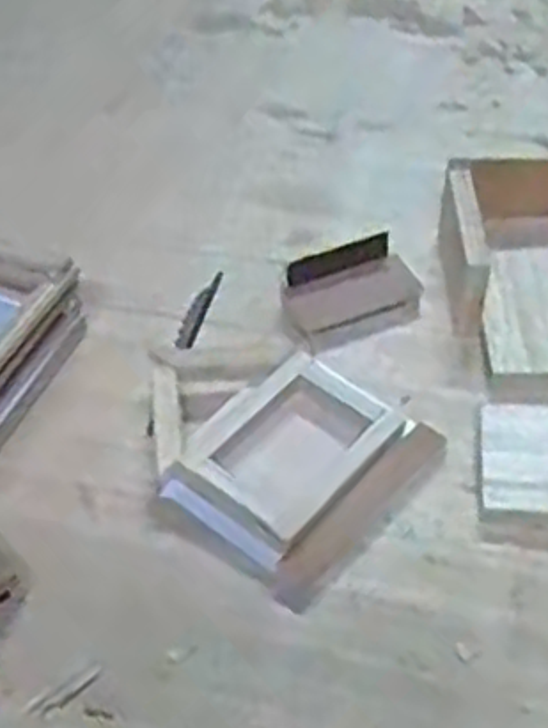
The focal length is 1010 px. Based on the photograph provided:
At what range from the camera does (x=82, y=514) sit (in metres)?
0.572

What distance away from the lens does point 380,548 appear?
0.568m

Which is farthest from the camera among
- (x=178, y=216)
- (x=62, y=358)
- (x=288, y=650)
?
(x=178, y=216)

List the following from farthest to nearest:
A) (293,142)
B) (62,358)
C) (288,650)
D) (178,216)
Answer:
(293,142), (178,216), (62,358), (288,650)

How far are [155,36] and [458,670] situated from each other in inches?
26.37

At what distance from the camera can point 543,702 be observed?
50.5 centimetres

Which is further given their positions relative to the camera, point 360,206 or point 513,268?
point 360,206

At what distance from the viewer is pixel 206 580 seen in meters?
0.549

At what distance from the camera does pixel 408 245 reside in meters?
0.746

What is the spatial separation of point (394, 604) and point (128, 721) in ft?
0.506

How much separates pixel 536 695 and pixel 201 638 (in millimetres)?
170

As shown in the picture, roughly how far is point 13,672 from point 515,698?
253 mm

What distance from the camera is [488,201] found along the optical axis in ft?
2.398

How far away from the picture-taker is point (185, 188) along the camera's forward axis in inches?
30.83

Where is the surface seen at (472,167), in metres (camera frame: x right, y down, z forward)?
(0.137, -0.136, 0.719)

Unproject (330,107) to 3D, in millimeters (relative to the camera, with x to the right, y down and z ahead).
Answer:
(49, -224, 894)

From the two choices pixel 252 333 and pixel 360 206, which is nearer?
pixel 252 333

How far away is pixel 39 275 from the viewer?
633 mm

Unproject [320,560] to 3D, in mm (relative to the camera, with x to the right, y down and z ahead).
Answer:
(25, 109, 560)

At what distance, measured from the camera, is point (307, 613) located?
541 millimetres

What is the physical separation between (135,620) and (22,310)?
0.211m

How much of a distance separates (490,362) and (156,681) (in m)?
0.293
